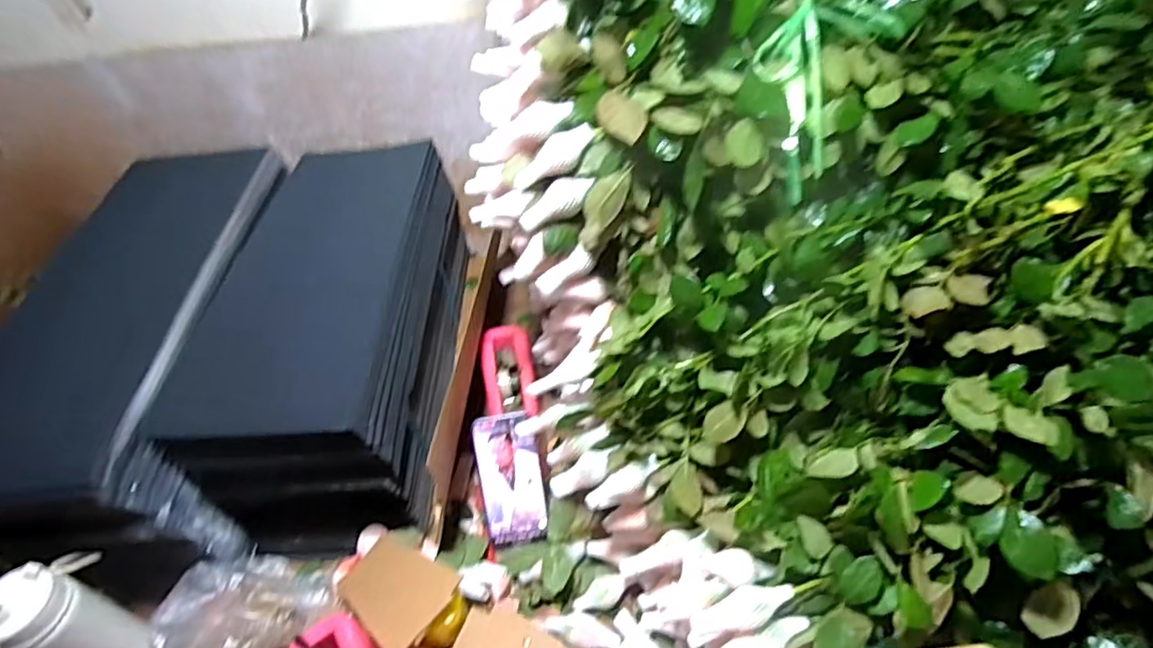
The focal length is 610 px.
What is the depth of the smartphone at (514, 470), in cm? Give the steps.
Edge pixels: (501, 413), (521, 542)
Real size parallel to the image plane ≈ 15.8 cm
Apparent size = sqrt((521 - 501)^2 + (542 - 413)^2) = 131 px
Depth = focal length * real size / apparent size = 610 * 15.8 / 131 = 73.6 cm
